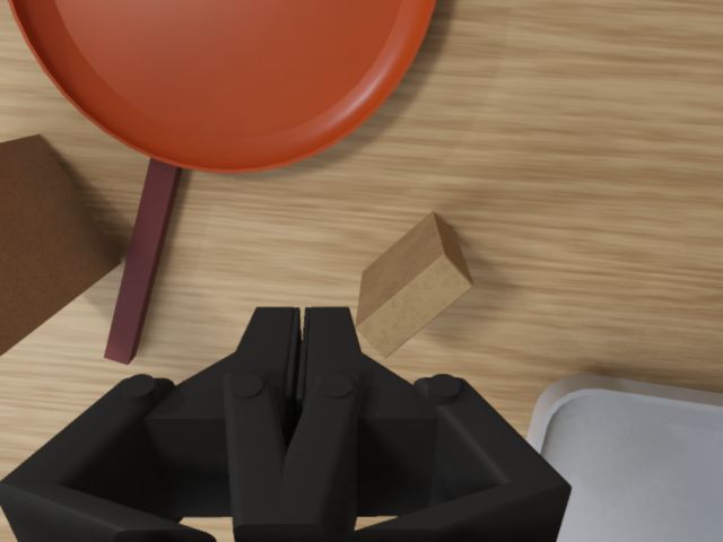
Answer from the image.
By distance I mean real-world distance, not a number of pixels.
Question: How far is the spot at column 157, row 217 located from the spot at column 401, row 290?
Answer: about 6.1 in

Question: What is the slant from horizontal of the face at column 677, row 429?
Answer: about 0°

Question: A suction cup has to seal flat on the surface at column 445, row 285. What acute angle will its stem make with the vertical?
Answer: about 0°

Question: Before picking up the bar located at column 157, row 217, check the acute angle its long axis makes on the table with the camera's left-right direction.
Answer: about 72°

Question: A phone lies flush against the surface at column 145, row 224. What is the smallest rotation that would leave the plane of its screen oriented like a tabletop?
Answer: about 0°

